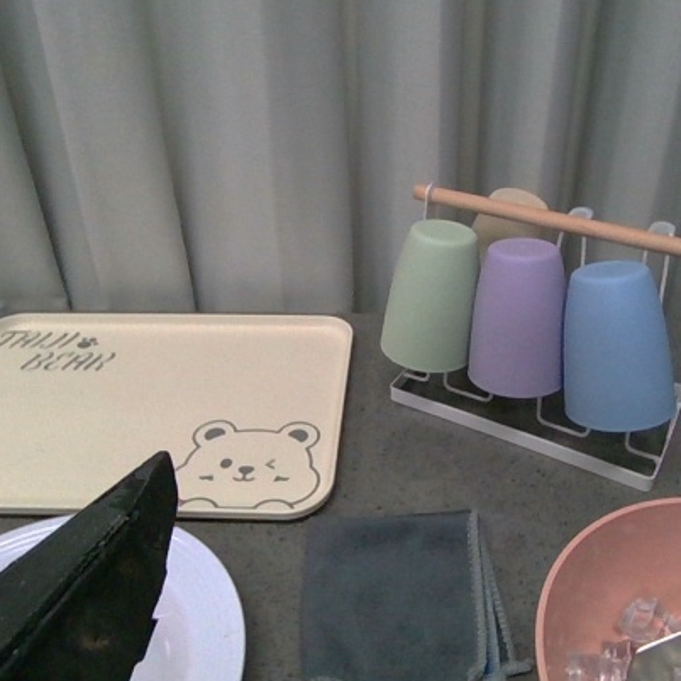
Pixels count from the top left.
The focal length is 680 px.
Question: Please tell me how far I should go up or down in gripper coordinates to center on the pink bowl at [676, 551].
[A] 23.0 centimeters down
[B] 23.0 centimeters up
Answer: [A]

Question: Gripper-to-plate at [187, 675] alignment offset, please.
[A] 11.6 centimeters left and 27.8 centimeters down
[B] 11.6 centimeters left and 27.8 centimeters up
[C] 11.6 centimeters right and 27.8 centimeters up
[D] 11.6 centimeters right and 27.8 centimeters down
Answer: [A]

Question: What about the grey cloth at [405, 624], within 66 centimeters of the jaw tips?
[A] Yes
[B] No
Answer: [A]

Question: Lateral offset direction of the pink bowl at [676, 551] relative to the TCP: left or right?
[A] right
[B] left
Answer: [A]

